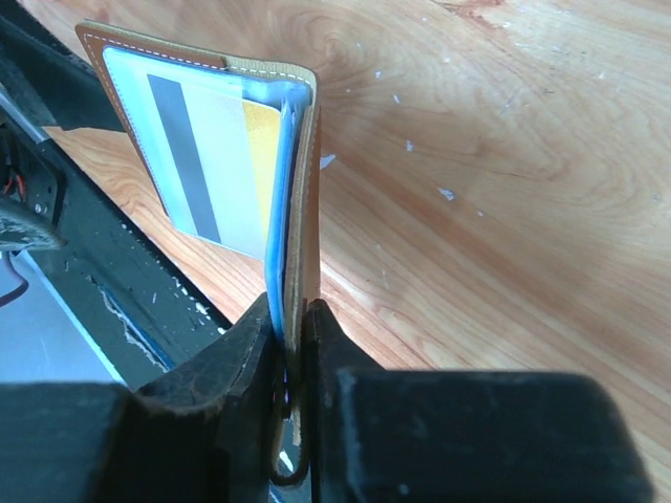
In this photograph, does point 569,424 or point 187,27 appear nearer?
point 569,424

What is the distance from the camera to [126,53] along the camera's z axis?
138mm

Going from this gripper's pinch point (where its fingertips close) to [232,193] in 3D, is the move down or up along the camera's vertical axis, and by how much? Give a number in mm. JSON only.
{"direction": "up", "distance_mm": 39}

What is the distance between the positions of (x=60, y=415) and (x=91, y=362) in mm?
411

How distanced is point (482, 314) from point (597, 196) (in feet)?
0.20

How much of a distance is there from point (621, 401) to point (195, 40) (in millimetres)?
270

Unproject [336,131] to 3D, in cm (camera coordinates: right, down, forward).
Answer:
(0.0, -5.7, 21.3)

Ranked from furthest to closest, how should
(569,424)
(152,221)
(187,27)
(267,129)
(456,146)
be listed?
(152,221) > (187,27) > (456,146) > (267,129) > (569,424)

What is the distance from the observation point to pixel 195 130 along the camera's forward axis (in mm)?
149

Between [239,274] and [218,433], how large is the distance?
21.0 centimetres

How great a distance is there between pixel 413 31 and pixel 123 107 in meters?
0.12

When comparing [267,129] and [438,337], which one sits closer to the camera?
[267,129]

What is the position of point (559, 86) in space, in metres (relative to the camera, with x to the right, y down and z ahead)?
(0.078, -0.058, 0.160)

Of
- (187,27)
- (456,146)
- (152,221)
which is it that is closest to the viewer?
(456,146)

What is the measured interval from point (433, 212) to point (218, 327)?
0.532 ft

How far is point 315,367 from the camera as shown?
0.284 ft

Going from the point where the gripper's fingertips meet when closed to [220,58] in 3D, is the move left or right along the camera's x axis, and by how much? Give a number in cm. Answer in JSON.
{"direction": "left", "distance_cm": 1.8}

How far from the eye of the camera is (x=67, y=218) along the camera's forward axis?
1.216 ft

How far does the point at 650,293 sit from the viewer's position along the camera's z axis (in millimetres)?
155

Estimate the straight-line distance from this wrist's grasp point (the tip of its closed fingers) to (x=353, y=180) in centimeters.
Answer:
8.4

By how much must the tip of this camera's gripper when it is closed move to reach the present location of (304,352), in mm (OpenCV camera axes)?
(6, 8, -37)

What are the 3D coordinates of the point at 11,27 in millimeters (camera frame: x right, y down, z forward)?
(-136, -94, 179)

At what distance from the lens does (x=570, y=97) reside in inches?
6.25

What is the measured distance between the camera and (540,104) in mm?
164

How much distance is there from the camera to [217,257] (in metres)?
0.27

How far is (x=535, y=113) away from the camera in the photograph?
0.544ft

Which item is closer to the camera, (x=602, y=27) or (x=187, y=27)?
(x=602, y=27)
